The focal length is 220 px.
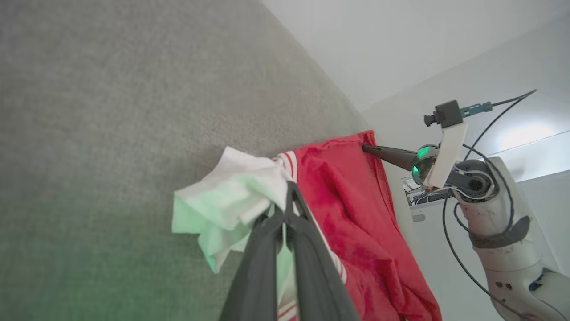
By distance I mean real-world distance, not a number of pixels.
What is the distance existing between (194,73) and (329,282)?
0.147 meters

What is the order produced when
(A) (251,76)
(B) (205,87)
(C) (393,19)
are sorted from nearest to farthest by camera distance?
(B) (205,87) → (A) (251,76) → (C) (393,19)

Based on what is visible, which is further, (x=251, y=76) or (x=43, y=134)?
(x=251, y=76)

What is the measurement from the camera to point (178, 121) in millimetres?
131

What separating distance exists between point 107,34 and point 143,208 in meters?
0.097

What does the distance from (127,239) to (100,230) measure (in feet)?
0.038

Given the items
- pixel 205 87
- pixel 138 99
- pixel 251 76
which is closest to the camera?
pixel 138 99

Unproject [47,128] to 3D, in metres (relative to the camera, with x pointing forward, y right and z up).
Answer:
(0.088, -0.099, 0.011)

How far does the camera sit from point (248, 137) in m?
0.167

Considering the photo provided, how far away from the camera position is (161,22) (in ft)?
0.472

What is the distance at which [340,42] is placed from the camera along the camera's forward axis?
53.4cm

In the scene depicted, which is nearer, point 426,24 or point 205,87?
point 205,87

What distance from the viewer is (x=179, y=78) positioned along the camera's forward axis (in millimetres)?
141

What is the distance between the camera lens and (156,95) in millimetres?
126

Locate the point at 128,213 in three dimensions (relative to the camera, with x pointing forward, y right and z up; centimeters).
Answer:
(10.2, -7.3, -2.7)

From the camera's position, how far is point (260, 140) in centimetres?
17.7

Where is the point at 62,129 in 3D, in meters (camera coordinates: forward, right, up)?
(0.092, -0.096, 0.011)

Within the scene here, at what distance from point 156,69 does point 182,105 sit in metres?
0.026

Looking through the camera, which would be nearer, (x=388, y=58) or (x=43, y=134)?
(x=43, y=134)

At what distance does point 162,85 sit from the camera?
0.130 metres

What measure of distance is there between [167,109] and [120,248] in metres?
0.076

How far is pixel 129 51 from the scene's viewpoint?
12.3 cm

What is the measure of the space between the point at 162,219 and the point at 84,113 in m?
0.062
